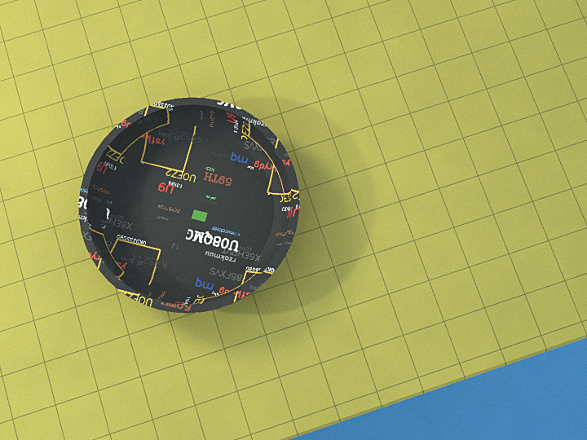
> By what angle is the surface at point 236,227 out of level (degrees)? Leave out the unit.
0
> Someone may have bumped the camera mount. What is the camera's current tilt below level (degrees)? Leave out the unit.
78
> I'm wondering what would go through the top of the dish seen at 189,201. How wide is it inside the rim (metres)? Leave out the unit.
0.129
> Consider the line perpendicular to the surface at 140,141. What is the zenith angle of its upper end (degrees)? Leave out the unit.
47
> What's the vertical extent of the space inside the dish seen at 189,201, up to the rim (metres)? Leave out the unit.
0.023
